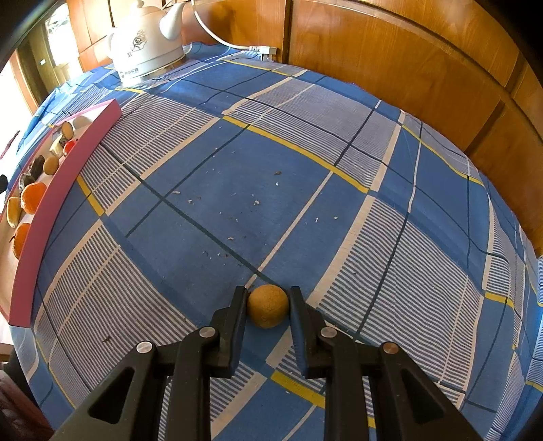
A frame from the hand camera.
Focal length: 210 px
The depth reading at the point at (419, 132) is 21.0 centimeters.
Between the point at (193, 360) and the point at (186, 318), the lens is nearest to the point at (193, 360).
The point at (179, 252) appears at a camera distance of 13.1 centimeters.
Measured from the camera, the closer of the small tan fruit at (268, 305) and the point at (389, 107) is the small tan fruit at (268, 305).
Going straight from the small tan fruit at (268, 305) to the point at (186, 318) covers 5.2 centimeters.
